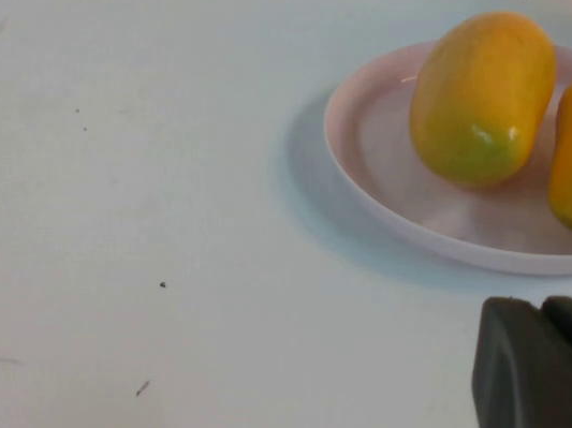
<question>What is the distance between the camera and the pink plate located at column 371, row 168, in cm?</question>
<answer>About 34.0 centimeters</answer>
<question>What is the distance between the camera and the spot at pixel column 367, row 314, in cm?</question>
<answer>About 27.3 centimeters</answer>
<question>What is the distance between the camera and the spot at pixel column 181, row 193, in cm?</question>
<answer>About 33.3 centimeters</answer>
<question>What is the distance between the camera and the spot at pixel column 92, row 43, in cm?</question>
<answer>About 45.5 centimeters</answer>
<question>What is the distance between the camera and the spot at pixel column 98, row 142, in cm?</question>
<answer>About 36.7 centimeters</answer>
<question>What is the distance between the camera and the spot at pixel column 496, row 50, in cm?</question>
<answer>About 30.1 centimeters</answer>
